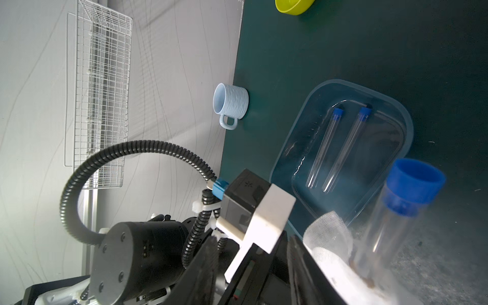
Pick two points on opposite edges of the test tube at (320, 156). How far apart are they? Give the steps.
Actual size ≈ 15.7 cm
Edges: (309, 187), (338, 108)
Size in pixels = sqrt((338 - 309)^2 + (187 - 108)^2) = 84 px
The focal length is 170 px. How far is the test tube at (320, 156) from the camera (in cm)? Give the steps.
Depth = focal length * actual size / size in pixels = 170 * 15.7 / 84 = 31.8 cm
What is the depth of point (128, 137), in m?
0.527
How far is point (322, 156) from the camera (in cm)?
34.2
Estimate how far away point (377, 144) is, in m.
0.269
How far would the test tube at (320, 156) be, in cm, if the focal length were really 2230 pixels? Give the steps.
Depth = focal length * actual size / size in pixels = 2230 * 15.7 / 84 = 416.8 cm
